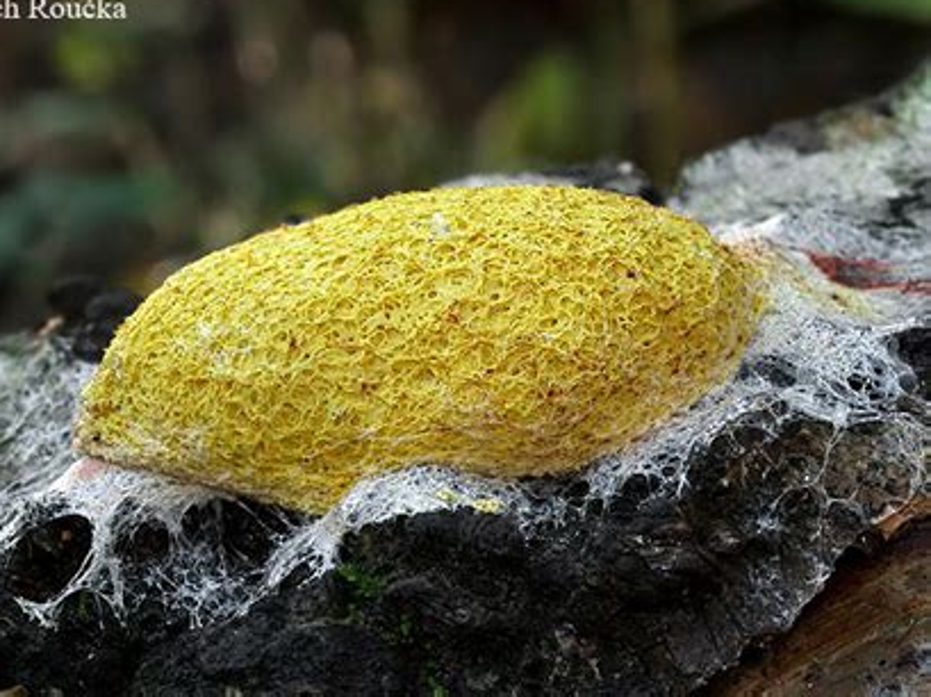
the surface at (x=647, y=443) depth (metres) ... 0.20
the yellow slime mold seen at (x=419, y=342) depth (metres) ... 0.20
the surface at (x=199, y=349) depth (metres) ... 0.20
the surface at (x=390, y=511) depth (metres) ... 0.19
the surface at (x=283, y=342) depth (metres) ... 0.20
